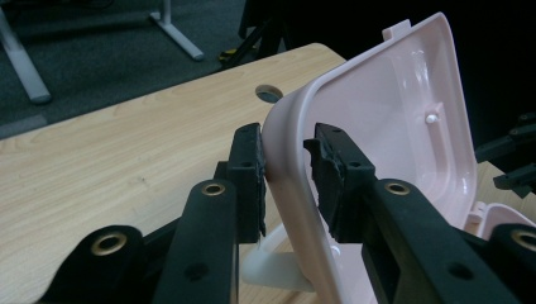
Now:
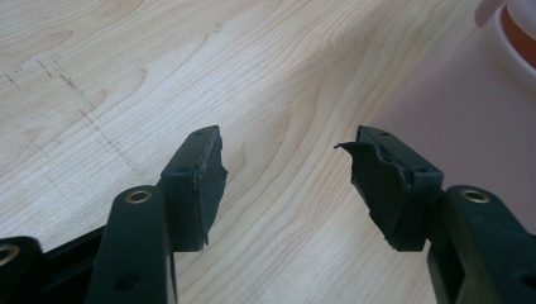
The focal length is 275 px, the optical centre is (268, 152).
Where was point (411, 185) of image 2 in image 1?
on the gripper
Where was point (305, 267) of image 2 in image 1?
out of view
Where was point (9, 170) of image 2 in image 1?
out of view
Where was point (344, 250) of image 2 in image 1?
out of view
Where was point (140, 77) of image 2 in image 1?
out of view
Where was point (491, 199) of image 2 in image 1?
on the gripper
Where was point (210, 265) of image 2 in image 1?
out of view
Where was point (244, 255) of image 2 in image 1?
out of view
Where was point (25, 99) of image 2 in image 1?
out of view
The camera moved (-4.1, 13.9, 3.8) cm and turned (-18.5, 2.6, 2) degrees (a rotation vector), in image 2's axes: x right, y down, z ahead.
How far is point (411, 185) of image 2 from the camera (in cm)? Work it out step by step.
Match in image 1: it moves with the camera, so can't triangulate
Estimated depth ≈ 7.8 cm
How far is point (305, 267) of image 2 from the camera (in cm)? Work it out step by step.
Match in image 1: out of view, so can't triangulate
Estimated depth ≈ 18.9 cm
